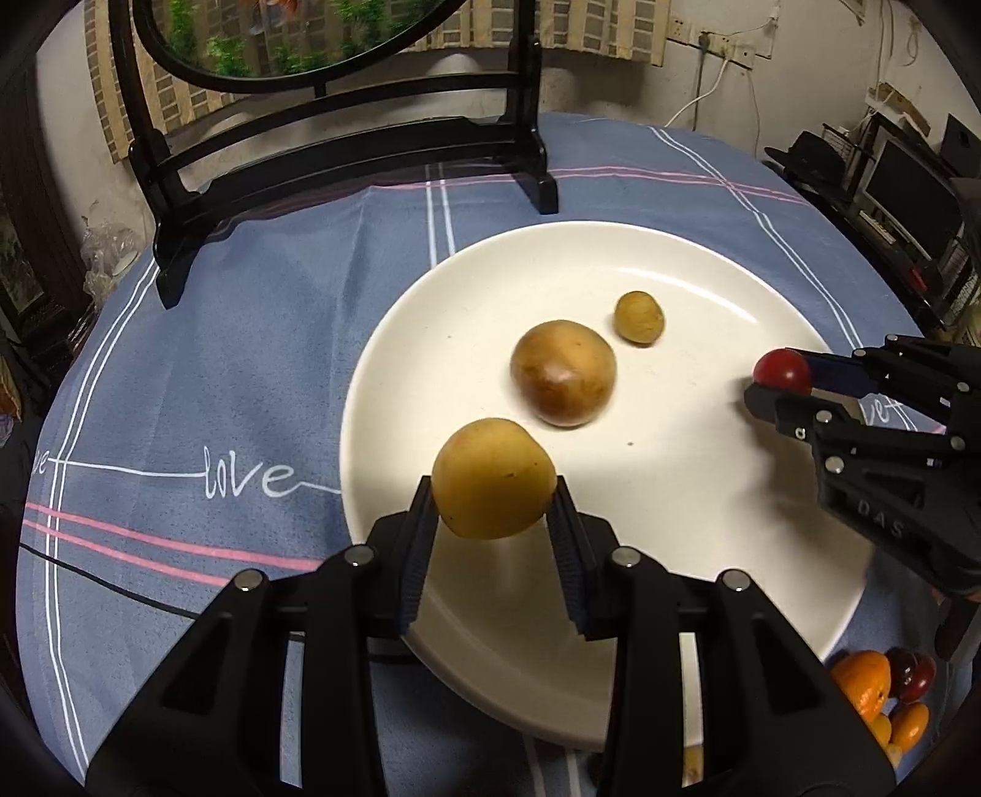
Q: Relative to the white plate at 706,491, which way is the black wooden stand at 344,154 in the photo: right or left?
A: left
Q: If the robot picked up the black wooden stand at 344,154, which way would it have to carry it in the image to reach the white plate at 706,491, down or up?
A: down
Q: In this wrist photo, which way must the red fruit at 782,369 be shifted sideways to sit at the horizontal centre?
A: left
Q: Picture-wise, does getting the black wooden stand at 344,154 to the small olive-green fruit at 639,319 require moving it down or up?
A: down
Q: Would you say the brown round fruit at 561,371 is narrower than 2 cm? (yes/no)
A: no
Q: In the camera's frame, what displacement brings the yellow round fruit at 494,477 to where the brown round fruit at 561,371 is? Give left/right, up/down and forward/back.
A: right: 2.6 cm / up: 3.0 cm / forward: 4.5 cm
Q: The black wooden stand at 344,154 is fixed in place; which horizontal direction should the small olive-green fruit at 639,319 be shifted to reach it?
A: left
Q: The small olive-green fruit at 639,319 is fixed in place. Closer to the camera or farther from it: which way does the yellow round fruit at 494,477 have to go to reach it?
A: farther
